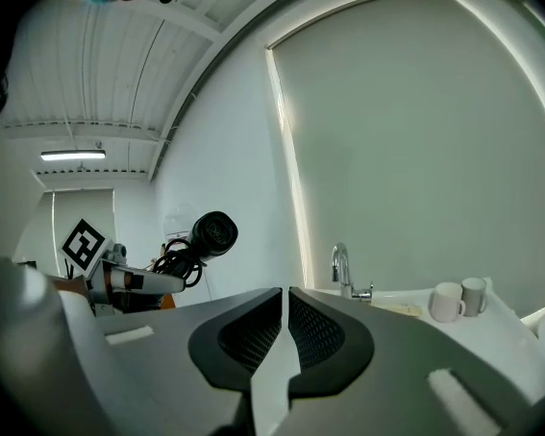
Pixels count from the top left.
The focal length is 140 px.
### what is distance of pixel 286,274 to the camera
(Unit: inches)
24.1 in, roughly.

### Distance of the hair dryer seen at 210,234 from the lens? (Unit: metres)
I'd estimate 0.209 m.

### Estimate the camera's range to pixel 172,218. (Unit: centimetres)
I'd estimate 118.6 cm.

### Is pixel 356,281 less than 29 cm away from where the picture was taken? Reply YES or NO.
NO

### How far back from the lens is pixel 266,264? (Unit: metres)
I'd say 0.690 m.

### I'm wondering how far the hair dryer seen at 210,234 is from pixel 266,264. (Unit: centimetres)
About 52.6 cm.

